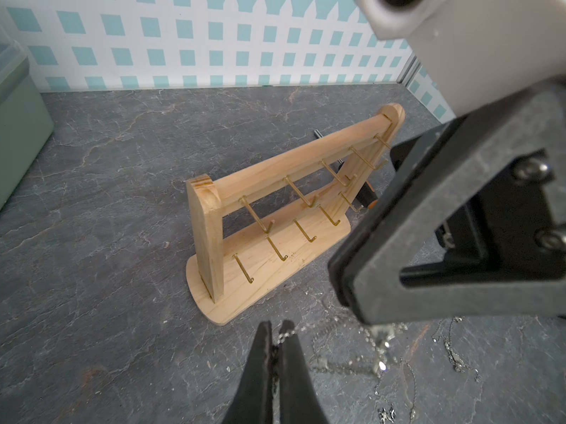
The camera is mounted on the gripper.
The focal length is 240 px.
**Question:** Distance from camera: which is greater, pixel (92,383) or pixel (502,163)?
**Answer:** pixel (92,383)

**Question:** What's the depth of pixel (106,24) in this frame (cm)?
**Answer:** 39.3

**Question:** From this vantage point, how far off is pixel (98,348) (cm)?
**Answer:** 23.9

**Question:** I'd like the distance from the camera to pixel (372,268). Use cm.
**Answer:** 6.8

**Question:** How far does pixel (25,303) lie from the point of view of this shot (cm)?
**Answer:** 24.3

**Question:** How much distance separates the camera from pixel (177,225) (cm)?
**Answer:** 32.8

